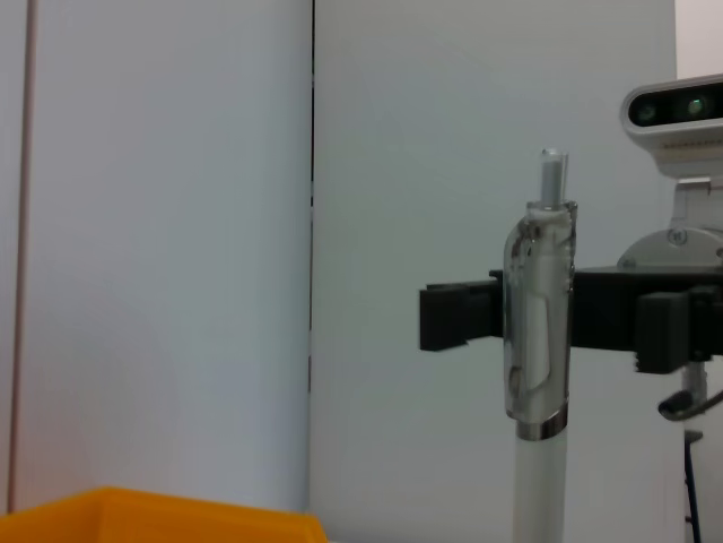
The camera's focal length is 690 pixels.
> Distance of the surface at [69, 447] from the lens?
(A) 25.2 cm
(B) 50.4 cm
(B)
> Distance of the surface at [32, 394] from the lens?
(A) 82.6 cm
(B) 47.5 cm
(C) 27.3 cm
(B)
> Distance of the surface at [224, 302] from the lens?
(A) 109.4 cm
(B) 68.0 cm
(B)
> Distance of the surface at [77, 320] from the lens?
(A) 51.1 cm
(B) 32.8 cm
(C) 79.5 cm
(A)
